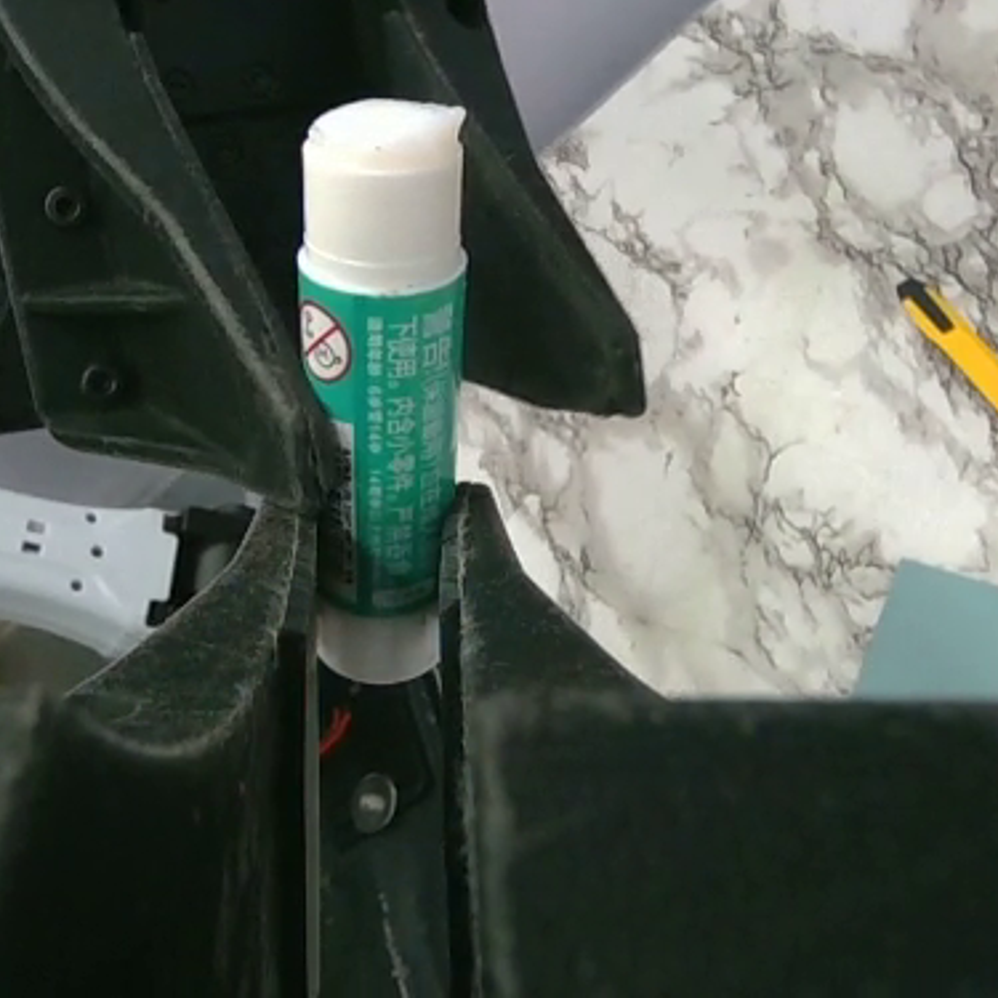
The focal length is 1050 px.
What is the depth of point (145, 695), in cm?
7.6
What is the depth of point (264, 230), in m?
0.195
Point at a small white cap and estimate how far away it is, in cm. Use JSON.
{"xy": [379, 161], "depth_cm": 10.7}
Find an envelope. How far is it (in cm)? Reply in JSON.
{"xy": [959, 637], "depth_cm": 40.9}
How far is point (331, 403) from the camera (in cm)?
12.1
